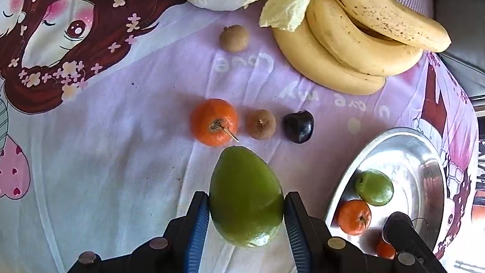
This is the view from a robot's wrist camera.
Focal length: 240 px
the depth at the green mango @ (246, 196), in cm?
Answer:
11.2 centimetres
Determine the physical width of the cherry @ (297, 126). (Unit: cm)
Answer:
3.0 centimetres
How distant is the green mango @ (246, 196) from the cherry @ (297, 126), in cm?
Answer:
11.5 centimetres
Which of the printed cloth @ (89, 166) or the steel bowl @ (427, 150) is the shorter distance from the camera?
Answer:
The printed cloth
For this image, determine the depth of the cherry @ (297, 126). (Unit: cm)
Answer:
21.1 centimetres
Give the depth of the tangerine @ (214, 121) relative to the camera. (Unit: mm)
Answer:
178 millimetres
